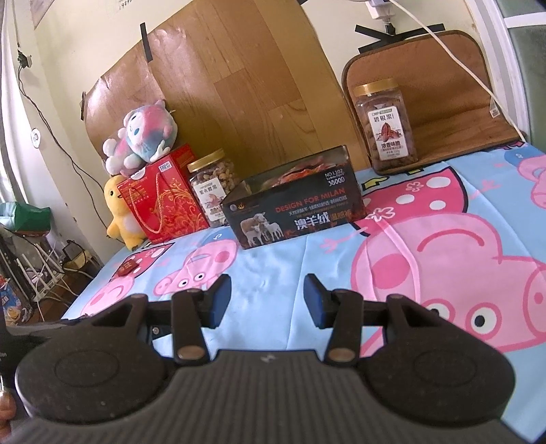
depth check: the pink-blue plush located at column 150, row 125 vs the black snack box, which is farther the pink-blue plush
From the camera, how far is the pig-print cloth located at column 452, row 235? around 22.1 cm
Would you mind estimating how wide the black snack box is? around 19.5 cm
